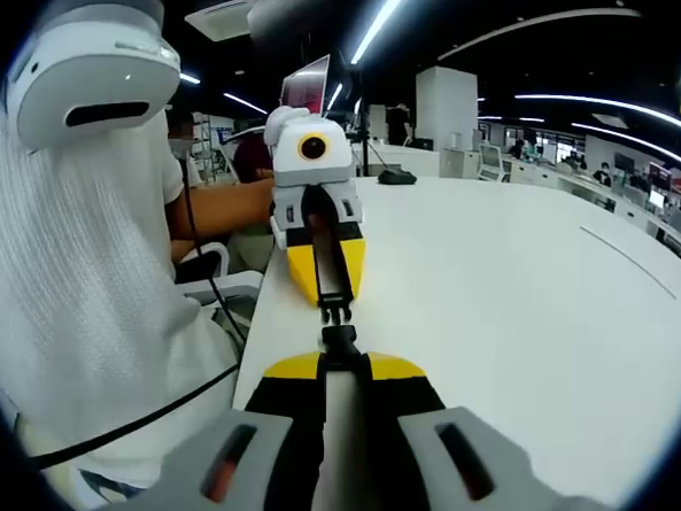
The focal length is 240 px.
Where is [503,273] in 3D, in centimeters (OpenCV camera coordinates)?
(16.2, 1.9, 20.1)

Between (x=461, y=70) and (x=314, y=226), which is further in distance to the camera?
(x=461, y=70)

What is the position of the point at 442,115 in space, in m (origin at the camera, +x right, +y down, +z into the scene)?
(1.908, -2.635, 3.694)

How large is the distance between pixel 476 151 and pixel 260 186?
3907 millimetres

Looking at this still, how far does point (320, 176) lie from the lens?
231mm

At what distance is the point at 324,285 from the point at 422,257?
112 mm

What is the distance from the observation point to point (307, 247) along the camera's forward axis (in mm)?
188

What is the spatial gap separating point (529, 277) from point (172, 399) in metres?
0.34

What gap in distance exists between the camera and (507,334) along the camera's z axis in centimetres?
13.4

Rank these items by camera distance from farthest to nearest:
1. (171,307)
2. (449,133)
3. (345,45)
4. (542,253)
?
(449,133)
(345,45)
(542,253)
(171,307)

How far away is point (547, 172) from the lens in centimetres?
182.4

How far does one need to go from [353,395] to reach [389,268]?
0.447 ft

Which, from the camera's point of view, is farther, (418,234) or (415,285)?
(418,234)

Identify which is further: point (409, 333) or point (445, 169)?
point (445, 169)

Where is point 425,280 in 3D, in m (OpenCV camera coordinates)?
(0.074, 0.022, 0.201)

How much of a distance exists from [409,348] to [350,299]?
0.181ft

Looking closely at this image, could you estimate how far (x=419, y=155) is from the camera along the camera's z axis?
6.462 ft

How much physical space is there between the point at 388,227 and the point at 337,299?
0.17 metres

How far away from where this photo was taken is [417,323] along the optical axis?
0.15m

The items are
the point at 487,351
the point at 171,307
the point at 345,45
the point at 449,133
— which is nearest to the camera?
the point at 487,351

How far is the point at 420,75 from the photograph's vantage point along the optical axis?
3.88 meters

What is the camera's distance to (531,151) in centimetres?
328.2

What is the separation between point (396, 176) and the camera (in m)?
0.58
